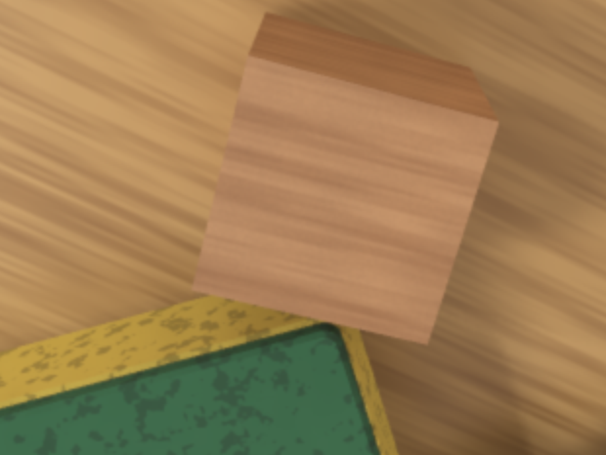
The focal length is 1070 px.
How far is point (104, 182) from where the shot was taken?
0.24m

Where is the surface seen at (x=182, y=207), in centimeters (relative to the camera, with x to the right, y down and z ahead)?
(-2.7, -0.4, 24.4)

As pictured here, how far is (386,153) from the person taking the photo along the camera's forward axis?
0.19m

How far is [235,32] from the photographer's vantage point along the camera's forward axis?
229 mm

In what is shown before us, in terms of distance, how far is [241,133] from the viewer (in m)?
0.19

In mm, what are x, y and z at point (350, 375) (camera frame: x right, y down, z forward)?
(10, 30, 217)

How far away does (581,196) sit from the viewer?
240mm

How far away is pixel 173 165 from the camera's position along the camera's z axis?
0.789 ft

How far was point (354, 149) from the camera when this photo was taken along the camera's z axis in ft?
0.62

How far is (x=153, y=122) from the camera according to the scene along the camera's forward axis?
23.7cm

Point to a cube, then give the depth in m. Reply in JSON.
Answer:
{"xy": [345, 180], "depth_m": 0.192}
